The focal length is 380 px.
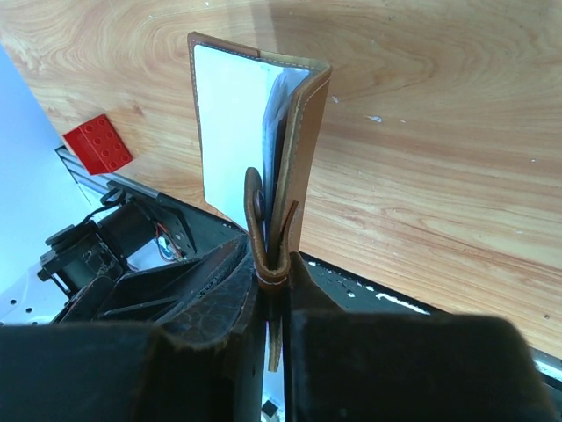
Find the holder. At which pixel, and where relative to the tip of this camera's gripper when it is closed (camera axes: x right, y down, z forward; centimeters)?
(234, 114), offset (-2.0, -6.3, 3.0)

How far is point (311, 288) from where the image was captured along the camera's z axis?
10.0cm

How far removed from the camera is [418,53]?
0.164 meters

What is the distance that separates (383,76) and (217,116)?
84 mm

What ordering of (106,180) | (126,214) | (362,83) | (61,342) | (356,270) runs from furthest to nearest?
(106,180), (126,214), (356,270), (362,83), (61,342)

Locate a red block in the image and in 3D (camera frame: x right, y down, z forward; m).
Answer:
(98, 143), at (-0.214, -0.079, 0.447)

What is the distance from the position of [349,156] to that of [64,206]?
70.3 cm

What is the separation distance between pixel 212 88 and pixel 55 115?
1.719 feet

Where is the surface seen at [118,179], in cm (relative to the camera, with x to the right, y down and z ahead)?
(-24.2, -4.7, 56.9)

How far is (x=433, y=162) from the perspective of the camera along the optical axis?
0.627 ft

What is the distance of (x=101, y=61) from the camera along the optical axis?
1.234ft

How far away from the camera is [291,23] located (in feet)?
0.655

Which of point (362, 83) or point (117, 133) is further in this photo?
point (117, 133)

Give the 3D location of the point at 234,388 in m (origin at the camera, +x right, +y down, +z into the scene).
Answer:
(-0.007, 0.028, 0.061)

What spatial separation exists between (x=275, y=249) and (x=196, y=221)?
1.142 feet

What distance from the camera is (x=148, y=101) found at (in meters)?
0.359

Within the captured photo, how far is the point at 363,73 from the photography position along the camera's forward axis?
188 mm

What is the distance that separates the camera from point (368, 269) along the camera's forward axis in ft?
0.932

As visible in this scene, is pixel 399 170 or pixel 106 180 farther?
pixel 106 180
